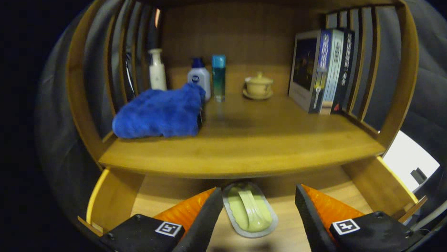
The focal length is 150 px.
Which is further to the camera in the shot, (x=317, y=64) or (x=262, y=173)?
(x=317, y=64)

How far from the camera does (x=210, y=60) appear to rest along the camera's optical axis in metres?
0.45

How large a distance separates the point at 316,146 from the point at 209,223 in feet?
0.66

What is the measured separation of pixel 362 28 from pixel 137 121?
524 mm

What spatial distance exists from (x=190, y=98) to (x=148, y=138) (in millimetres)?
118

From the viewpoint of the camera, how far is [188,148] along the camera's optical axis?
232 millimetres

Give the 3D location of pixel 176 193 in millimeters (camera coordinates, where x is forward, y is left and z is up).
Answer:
(282, 106, -158)

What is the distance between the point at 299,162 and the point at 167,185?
274 mm

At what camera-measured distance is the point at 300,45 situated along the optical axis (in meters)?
0.33

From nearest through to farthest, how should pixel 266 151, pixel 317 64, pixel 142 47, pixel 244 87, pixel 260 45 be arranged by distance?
pixel 266 151 < pixel 317 64 < pixel 142 47 < pixel 260 45 < pixel 244 87

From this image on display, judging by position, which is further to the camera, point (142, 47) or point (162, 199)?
point (142, 47)

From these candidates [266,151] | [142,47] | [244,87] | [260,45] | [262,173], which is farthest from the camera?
[244,87]

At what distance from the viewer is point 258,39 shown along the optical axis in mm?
396

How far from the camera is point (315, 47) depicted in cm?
25.3

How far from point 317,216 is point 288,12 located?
56.8cm

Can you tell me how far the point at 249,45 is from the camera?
0.41 meters

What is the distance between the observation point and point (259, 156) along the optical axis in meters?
0.20

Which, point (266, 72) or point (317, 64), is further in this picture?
point (266, 72)

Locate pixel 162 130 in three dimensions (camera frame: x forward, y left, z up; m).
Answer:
(0.249, 0.106, -0.009)

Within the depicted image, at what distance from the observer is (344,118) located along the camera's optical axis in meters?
0.28

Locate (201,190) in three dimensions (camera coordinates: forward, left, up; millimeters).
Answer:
(285, 51, -148)

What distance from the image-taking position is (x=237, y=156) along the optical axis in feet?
0.69

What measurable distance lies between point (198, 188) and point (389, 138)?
399mm
